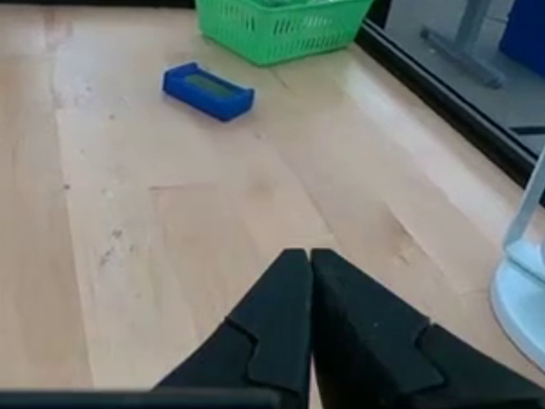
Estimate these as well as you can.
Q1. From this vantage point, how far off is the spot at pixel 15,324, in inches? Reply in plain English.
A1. The spot at pixel 15,324 lies at roughly 9.8in from the camera.

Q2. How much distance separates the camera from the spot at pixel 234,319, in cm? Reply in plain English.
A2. The spot at pixel 234,319 is at a depth of 7.7cm.

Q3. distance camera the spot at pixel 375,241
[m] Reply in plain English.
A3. Seen from the camera, the spot at pixel 375,241 lies at a depth of 0.340m.

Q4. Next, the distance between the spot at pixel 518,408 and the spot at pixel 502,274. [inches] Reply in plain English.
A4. In the real scene, the spot at pixel 518,408 and the spot at pixel 502,274 are separated by 11.9in, point to point.

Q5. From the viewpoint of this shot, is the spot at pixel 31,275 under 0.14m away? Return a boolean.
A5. false

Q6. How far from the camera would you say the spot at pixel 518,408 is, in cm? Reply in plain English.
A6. The spot at pixel 518,408 sits 3.8cm from the camera.

